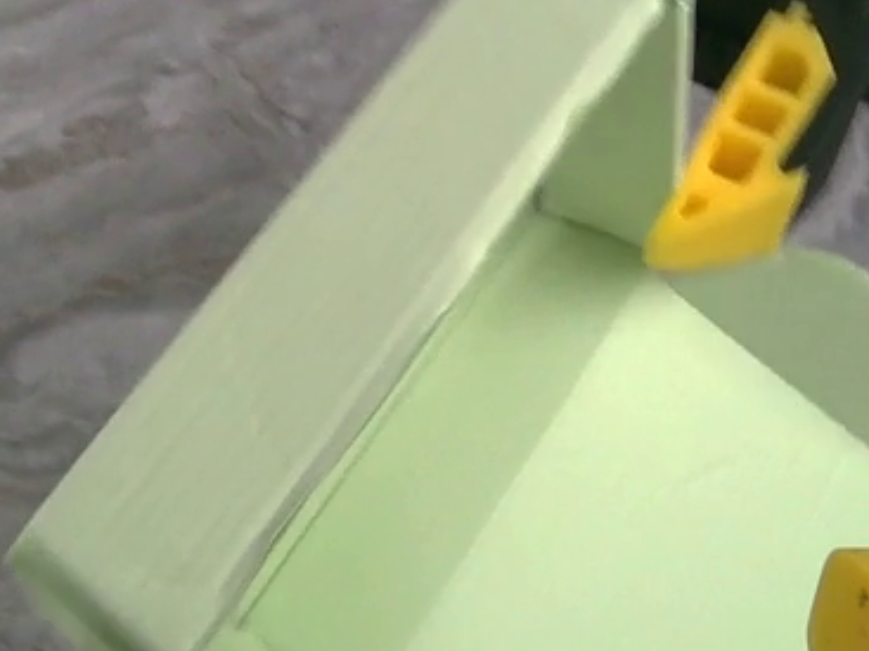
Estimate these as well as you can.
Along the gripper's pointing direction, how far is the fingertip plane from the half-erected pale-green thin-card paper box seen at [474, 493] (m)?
0.119
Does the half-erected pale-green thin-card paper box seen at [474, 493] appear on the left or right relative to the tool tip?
right
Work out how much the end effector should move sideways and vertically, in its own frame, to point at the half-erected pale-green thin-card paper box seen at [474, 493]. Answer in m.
right 0.033, then down 0.086
